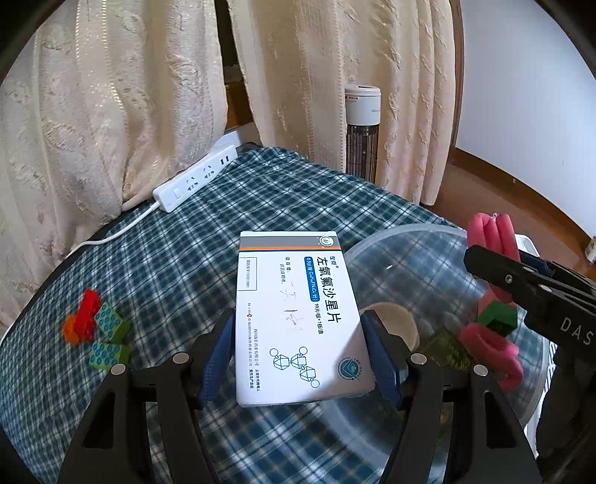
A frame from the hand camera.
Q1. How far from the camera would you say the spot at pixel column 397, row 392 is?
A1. 6.3 cm.

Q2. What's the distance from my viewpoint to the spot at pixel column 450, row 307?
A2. 17.8 cm.

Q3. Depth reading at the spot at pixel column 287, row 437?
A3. 12.6 cm.

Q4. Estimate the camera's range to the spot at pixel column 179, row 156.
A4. 30.9 cm.

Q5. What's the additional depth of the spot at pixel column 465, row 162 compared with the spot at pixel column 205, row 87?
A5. 154.6 cm.

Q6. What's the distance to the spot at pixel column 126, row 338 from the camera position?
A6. 19.0 cm.

